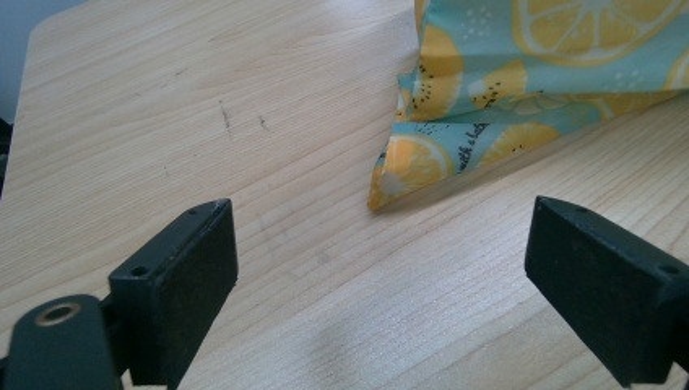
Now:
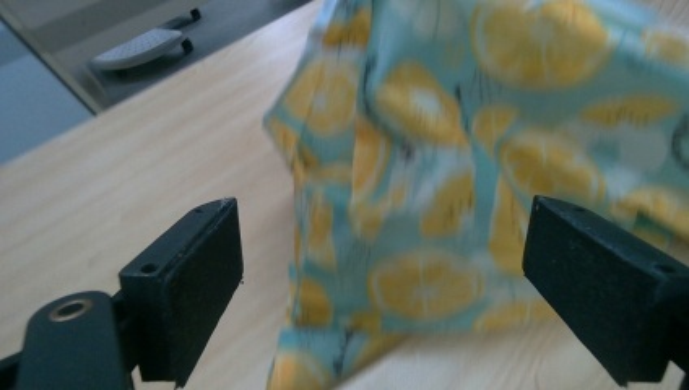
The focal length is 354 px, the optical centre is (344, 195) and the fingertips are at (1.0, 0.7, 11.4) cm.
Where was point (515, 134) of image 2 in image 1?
out of view
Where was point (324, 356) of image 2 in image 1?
[449, 144]
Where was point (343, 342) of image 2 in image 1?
[473, 131]
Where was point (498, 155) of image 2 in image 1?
out of view
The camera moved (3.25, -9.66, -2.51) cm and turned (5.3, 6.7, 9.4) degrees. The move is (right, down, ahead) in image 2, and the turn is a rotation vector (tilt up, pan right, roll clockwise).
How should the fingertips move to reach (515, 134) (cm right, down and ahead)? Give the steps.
Match in image 1: out of view, so can't triangulate
Depth by eye: about 18.9 cm
Right of the camera = (x - centre x) * depth / focal length = (515 - 344) * 18.9 / 354 = 9.1 cm
Down from the camera = (y - centre y) * depth / focal length = (134 - 195) * 18.9 / 354 = -3.3 cm
Offset = (right, down, depth) - fingertips = (9.1, -3.3, 18.9) - (1.0, 0.7, 11.4) = (8.1, -4.0, 7.5) cm
Between the fingers? no
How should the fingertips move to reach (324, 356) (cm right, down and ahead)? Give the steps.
Match in image 1: (449, 144)
Lens distortion: small
Without the rotation = (449, 144) rotated by (-5.3, -6.7, -9.4) degrees = (398, 165)
Parallax in y = 165 - 356 = -191 px
Pixels from centre = 165 - 195 = -30 px
Depth = (focal length * move down - pixels from centre * move ahead) / parallax = (354 * (-9.66) - (-30) * (-2.51)) / (-191) = (-3419.64 - 75.3) / (-191) = -3494.94 / (-191) = 18.3 cm
Right of the camera = (x - centre x) * depth / focal length = (324 - 344) * 18.3 / 354 = -1.0 cm
Down from the camera = (y - centre y) * depth / focal length = (356 - 195) * 18.3 / 354 = 8.3 cm
Offset = (right, down, depth) - fingertips = (-1.0, 8.3, 18.3) - (1.0, 0.7, 11.4) = (-2.0, 7.6, 6.9) cm
Between the fingers? no
